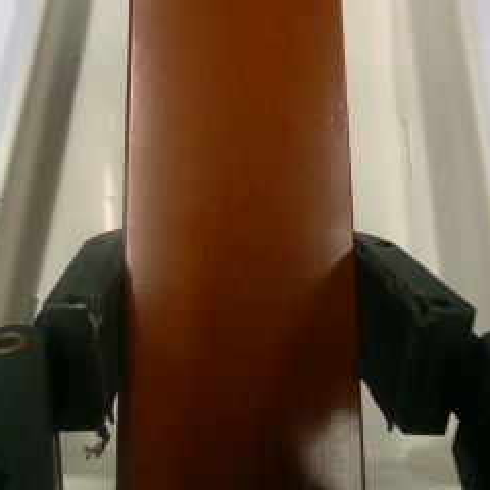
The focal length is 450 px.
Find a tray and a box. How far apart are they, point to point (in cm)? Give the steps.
Tray: at (427, 154), depth ≈ 22.7 cm
Box: at (233, 205), depth ≈ 8.1 cm
Difference across the image ≈ 12.0 cm
Depth difference = 22.7 - 8.1 = 14.6 cm
Distance = sqrt(difference across the image^2 + depth difference^2) = sqrt(12.0^2 + 14.6^2) = 18.9 cm
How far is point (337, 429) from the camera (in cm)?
7.8
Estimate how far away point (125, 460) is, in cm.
7.7
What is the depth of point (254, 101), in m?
0.08
